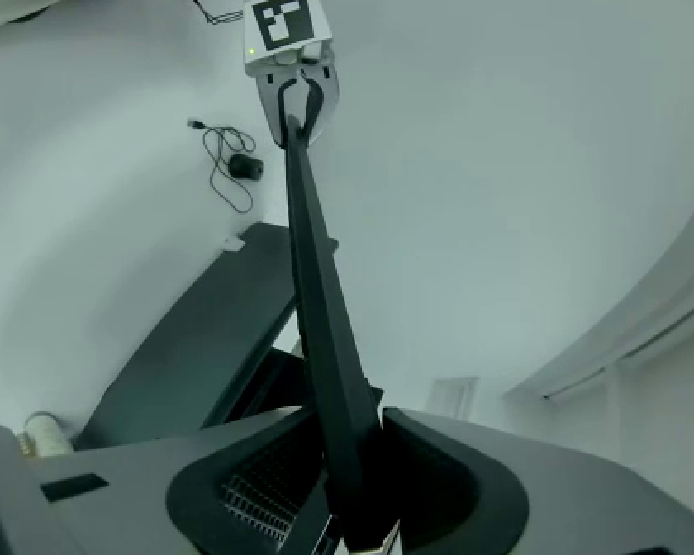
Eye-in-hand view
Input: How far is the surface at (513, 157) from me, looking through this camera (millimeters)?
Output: The depth is 922 millimeters.
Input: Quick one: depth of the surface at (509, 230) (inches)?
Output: It's about 46 inches away.
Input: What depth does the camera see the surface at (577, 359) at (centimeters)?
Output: The camera is 166 centimeters from the surface at (577, 359).
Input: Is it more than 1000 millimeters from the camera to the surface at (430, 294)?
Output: Yes.
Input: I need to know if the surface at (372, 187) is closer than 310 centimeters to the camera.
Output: Yes.
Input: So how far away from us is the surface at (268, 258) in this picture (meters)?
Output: Approximately 0.54 meters.
